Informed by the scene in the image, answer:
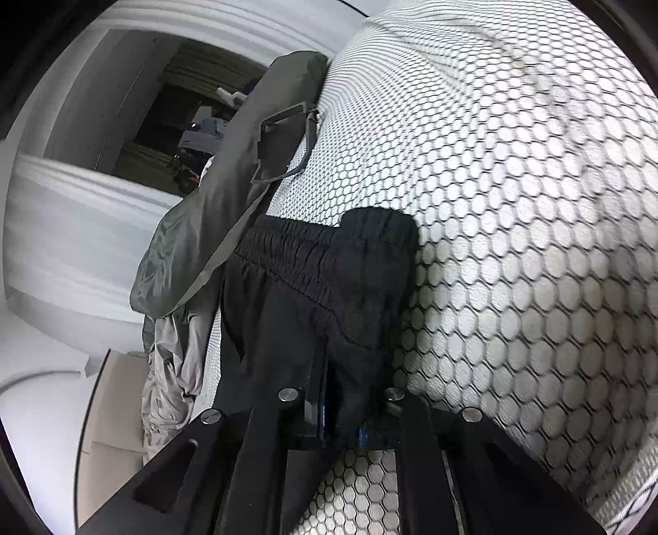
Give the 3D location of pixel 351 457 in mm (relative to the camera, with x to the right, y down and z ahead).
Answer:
(8, 102, 120)

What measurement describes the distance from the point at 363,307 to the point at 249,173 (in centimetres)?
36.0

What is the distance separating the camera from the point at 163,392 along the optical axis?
0.681 meters

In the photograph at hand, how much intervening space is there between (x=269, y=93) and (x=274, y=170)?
176 mm

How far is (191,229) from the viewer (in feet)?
1.357

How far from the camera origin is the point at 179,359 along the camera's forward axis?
0.623m

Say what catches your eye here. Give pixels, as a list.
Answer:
- elastic waistband (296, 259)
- pants (312, 312)

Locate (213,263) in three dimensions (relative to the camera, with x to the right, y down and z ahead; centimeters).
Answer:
(-25.4, -3.7, 47.0)

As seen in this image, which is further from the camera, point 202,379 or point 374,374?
point 202,379

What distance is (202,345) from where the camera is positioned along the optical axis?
636mm

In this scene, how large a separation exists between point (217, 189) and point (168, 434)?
1.002 m

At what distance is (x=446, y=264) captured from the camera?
11.3 cm

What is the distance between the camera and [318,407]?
0.077m

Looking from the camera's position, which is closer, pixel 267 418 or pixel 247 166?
pixel 267 418

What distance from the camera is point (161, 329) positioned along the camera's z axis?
0.620 metres

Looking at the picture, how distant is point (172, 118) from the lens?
2.183 meters

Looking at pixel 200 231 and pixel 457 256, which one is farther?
pixel 200 231

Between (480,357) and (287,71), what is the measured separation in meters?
0.580
